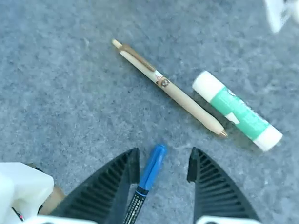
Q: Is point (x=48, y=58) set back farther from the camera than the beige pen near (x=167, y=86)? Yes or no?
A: Yes.
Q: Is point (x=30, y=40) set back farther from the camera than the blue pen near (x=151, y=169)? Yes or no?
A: Yes.
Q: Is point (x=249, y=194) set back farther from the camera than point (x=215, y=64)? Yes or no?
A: No.
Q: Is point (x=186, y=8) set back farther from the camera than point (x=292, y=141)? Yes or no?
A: Yes.
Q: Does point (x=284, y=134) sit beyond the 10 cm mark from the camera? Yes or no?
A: Yes.
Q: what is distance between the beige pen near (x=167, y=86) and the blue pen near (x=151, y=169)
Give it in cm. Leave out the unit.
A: 7.5
